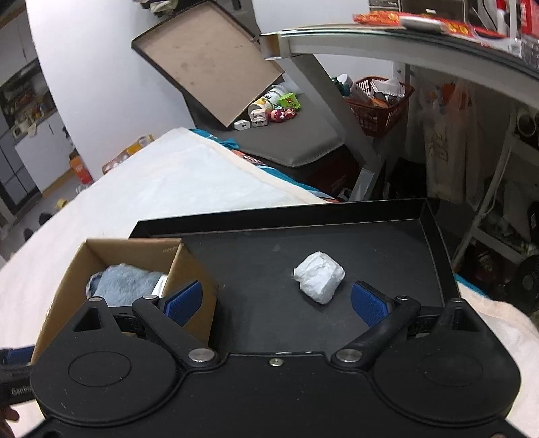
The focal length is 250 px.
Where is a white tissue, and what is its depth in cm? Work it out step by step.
Position in the image: (319, 276)
Edge pixels: (302, 262), (335, 290)
Apparent span = √((335 - 302)² + (290 - 262)²) = 43 px
Real span ≈ 4.0 cm
Depth = focal length · real span / apparent span = 250 · 4.0 / 43 = 23.3 cm
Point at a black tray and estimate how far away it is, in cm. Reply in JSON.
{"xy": [390, 245], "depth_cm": 25.1}
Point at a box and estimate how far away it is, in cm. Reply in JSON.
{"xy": [175, 263], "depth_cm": 17.5}
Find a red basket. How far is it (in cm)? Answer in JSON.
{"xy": [377, 120], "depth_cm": 42.6}
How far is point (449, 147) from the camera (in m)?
0.391
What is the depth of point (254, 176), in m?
0.385
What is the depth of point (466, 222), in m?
0.515
